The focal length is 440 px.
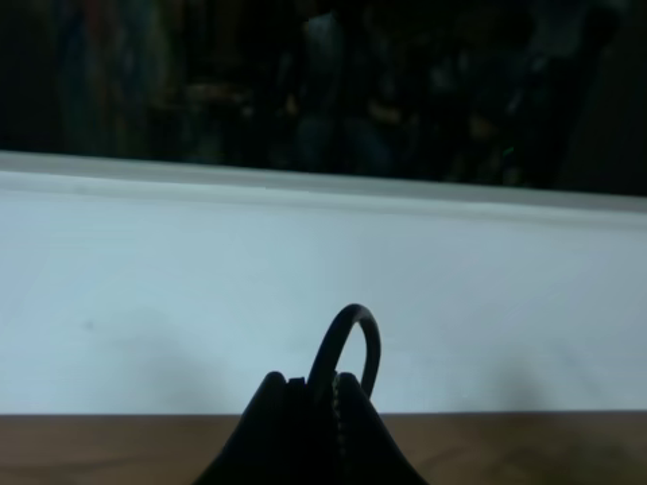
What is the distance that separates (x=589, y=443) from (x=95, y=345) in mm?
774

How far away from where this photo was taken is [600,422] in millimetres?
758

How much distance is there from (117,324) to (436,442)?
1.633 feet

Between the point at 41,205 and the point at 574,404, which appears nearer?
the point at 41,205

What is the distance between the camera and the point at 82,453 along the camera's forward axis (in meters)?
0.577

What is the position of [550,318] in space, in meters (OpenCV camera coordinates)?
(0.336, 0.113, 0.655)

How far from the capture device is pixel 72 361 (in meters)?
0.579

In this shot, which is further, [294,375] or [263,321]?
[294,375]

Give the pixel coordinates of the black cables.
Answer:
[352,313]

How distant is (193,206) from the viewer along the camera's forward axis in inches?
19.55

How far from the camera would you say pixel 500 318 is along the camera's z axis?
64.2 centimetres

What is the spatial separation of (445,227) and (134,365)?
0.457 metres

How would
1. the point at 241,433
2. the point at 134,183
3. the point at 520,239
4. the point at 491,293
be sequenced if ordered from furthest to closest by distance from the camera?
the point at 491,293 → the point at 520,239 → the point at 134,183 → the point at 241,433

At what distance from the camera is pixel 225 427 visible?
645mm

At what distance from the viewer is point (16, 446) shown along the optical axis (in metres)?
0.571

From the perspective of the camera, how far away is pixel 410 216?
1.771 feet

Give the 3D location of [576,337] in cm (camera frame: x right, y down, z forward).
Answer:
(38.9, 14.7, 68.2)

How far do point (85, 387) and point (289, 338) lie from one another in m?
0.296
